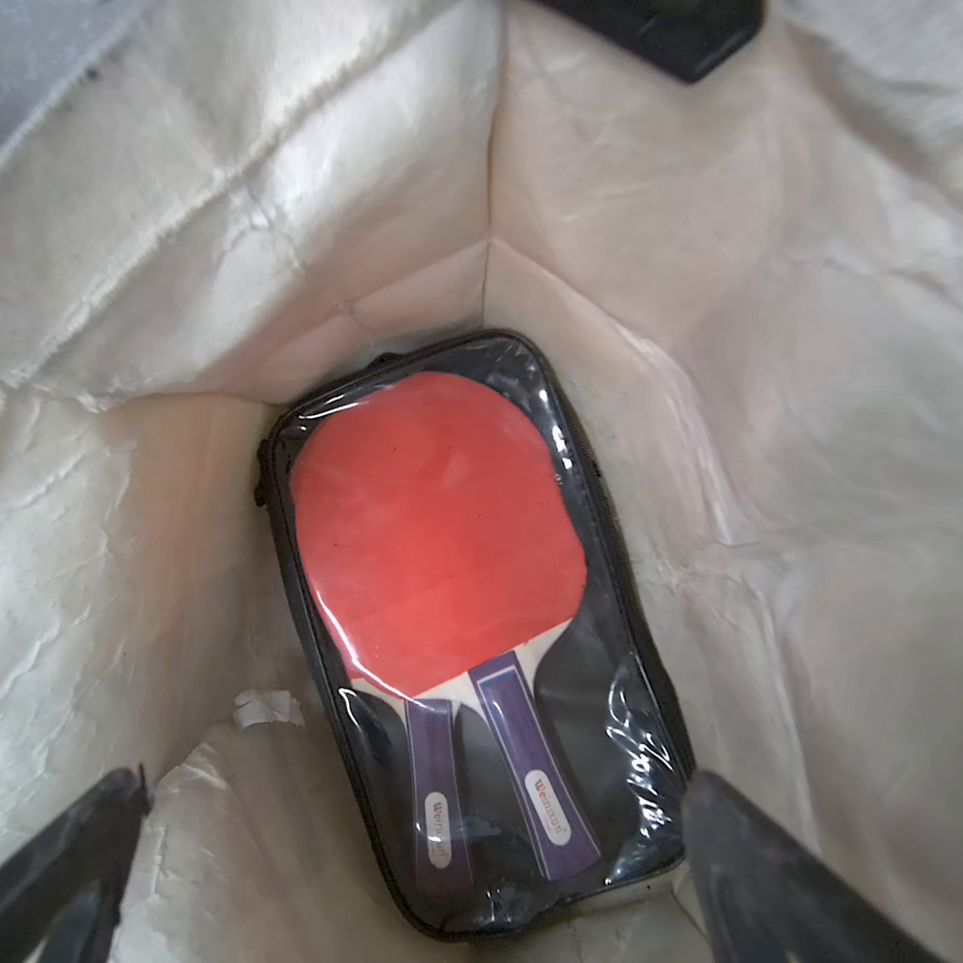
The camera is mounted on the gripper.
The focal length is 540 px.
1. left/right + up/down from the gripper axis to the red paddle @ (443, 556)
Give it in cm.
right by 1.8; down by 8.5
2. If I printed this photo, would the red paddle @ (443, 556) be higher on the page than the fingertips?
yes
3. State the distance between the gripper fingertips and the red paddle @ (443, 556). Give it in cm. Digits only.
21.5
